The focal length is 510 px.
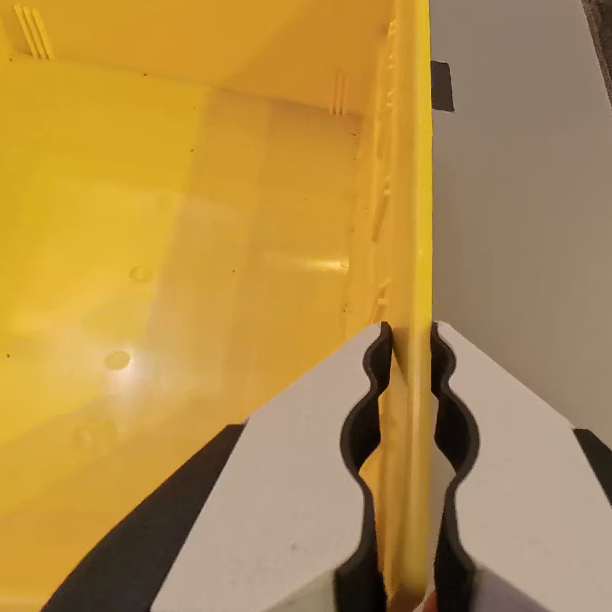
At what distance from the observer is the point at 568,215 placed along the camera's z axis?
0.293 meters

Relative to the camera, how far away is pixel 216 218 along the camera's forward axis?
27.0 cm

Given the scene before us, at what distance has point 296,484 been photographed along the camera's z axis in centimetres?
8.1

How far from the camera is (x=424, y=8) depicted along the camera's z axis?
20.0cm

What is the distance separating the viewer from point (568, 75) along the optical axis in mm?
366

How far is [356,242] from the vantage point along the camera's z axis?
24.1cm

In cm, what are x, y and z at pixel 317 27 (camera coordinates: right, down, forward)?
(1.1, -13.6, 28.4)

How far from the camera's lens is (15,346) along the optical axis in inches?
9.11

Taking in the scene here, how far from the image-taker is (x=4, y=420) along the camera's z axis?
21.5cm

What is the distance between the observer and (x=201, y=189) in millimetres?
280
